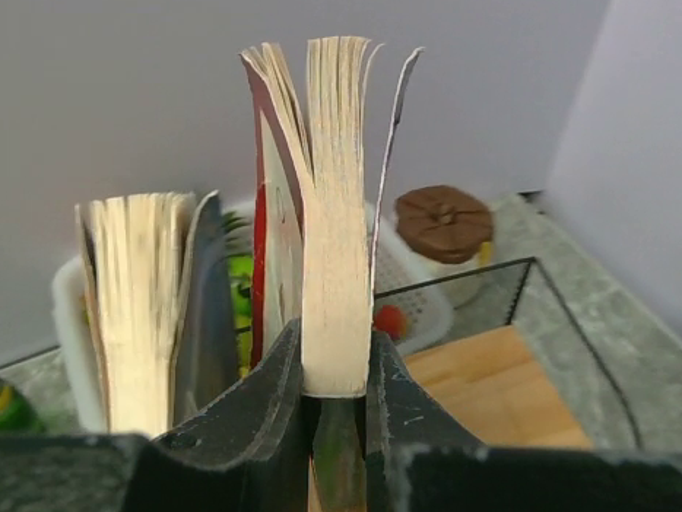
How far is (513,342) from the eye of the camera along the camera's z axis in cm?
46.9

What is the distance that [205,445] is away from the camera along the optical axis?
7.5 centimetres

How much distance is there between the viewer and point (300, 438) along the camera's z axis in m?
0.08

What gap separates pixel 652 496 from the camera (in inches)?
1.22

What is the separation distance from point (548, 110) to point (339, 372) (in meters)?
0.74

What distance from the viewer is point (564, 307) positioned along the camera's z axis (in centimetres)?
70.6

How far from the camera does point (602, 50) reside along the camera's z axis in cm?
70.5

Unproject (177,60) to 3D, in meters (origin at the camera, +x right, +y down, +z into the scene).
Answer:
(-0.144, -0.173, 0.516)

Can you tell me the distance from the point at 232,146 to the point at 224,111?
1.71 inches

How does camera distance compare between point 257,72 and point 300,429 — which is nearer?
point 300,429

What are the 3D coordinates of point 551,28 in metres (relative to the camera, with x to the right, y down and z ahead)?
(0.248, -0.268, 0.665)

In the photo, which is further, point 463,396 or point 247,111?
point 247,111

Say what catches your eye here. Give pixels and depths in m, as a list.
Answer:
- dark brown book (336,234): 0.132 m
- shelf (506,384): 0.440 m

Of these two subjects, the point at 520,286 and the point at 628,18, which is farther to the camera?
the point at 628,18

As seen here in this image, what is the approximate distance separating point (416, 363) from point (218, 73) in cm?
32.2

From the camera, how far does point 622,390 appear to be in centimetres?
62.8

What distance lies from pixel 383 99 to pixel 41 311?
44.5cm

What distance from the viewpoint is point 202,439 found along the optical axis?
77 millimetres
